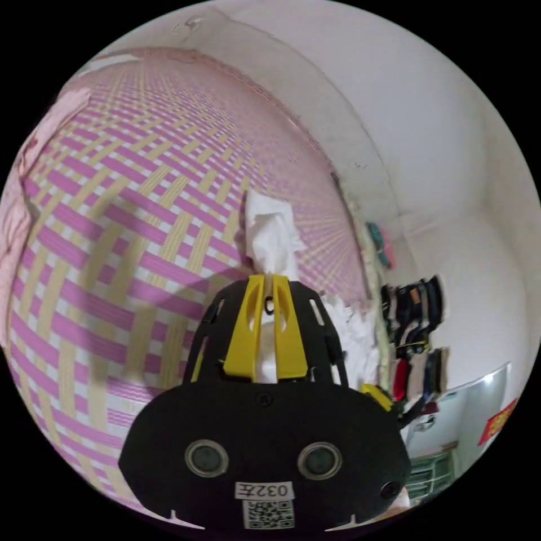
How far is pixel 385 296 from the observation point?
970 mm

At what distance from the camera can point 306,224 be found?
466mm

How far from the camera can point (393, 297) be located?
926 mm

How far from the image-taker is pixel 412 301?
0.86m

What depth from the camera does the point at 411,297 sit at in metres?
0.86
